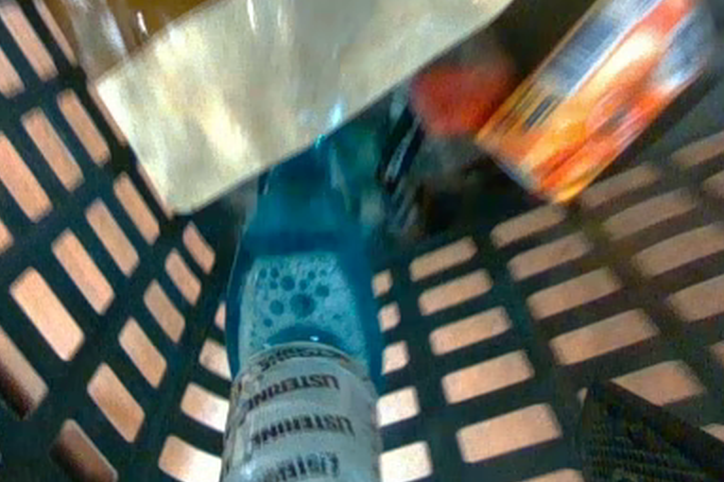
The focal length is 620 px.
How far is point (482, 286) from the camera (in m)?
0.235
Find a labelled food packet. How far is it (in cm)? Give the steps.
Position in the image: (630, 57)
Opposite edges: (565, 38), (654, 118)
Apparent size = sqrt((654 - 565)^2 + (118 - 38)^2) = 120 px
True size: about 4.4 cm
Distance from the camera = focal length * true size / apparent size = 620 * 4.4 / 120 = 22.7 cm
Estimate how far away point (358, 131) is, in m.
0.263
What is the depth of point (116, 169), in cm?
22.8
